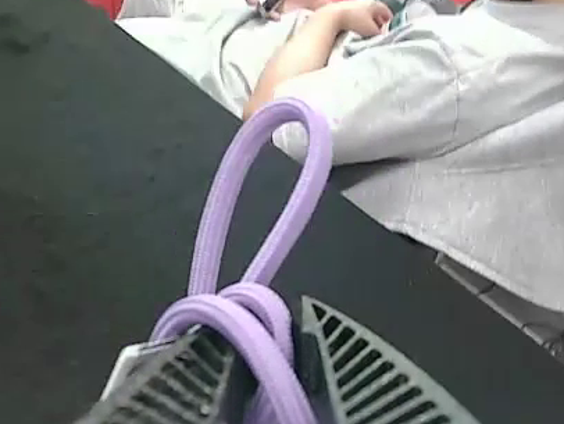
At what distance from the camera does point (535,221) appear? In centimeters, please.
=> Approximately 65.0 centimeters.
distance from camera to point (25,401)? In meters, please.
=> Approximately 0.412 meters.
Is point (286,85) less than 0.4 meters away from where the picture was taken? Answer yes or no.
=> No.
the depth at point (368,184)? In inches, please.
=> Approximately 28.9 inches.
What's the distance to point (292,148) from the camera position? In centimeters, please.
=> Approximately 74.2 centimeters.
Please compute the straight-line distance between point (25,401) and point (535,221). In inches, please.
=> Approximately 19.7 inches.
